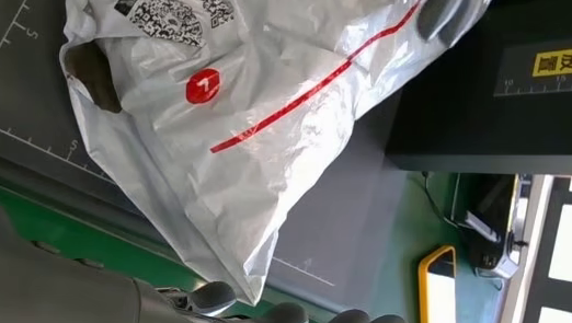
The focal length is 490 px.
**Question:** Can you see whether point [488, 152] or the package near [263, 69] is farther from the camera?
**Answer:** point [488, 152]

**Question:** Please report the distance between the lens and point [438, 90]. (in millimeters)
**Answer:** 431 mm

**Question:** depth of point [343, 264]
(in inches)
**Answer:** 16.0 in

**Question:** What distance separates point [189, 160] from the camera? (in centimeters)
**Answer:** 23.5 cm

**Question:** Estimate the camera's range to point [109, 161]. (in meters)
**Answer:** 0.248 m

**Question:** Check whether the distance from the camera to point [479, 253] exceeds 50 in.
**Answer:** no

